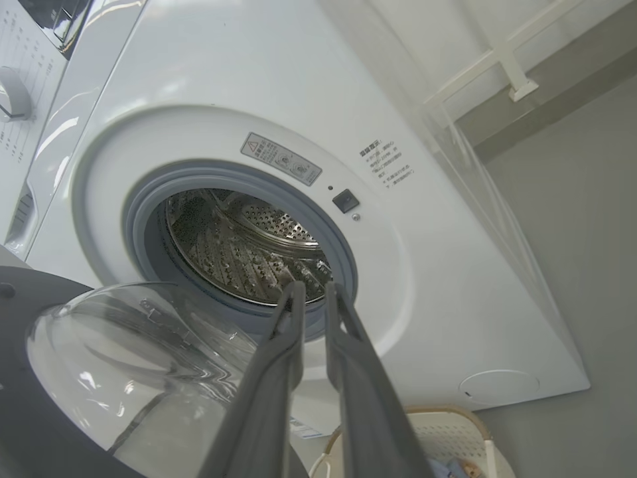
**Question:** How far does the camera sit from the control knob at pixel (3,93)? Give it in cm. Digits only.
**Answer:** 29.4

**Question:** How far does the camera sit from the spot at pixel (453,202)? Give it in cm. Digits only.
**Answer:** 27.8

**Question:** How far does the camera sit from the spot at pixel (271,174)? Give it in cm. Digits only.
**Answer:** 31.7

